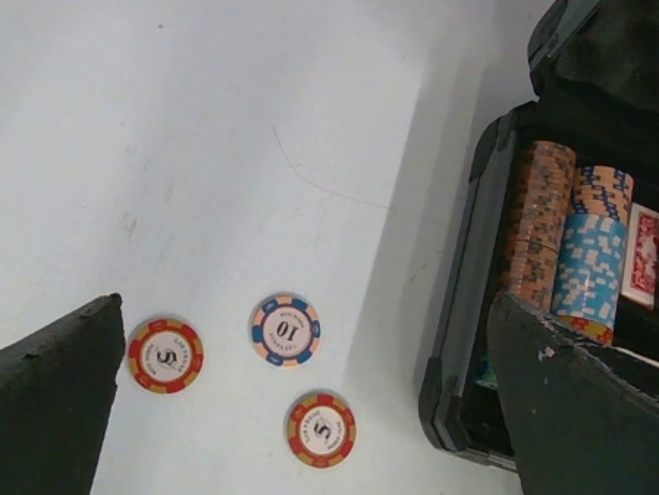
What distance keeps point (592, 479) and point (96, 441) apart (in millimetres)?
93

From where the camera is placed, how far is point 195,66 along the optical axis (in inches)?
15.06

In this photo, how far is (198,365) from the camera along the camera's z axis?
346mm

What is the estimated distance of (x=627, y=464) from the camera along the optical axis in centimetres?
8.6

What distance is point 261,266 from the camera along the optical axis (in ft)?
1.210

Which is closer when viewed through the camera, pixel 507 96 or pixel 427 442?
pixel 427 442

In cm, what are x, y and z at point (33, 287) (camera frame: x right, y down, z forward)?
(-15.7, 2.1, 32.9)

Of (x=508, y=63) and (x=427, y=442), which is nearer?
(x=427, y=442)

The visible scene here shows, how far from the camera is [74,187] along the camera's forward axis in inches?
13.63

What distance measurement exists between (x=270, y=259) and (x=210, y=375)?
2.93 inches

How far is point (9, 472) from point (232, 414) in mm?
262

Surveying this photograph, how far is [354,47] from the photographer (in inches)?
16.47

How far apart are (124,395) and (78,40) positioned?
207mm

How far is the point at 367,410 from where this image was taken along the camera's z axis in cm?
37.1

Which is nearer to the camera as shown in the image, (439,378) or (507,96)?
(439,378)

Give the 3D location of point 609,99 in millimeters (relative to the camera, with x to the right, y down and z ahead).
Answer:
(176, -93, 398)

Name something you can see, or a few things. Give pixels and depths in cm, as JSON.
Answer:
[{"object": "red-backed deck", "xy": [645, 271], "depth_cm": 42.2}]

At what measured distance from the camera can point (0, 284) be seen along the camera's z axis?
1.067 ft
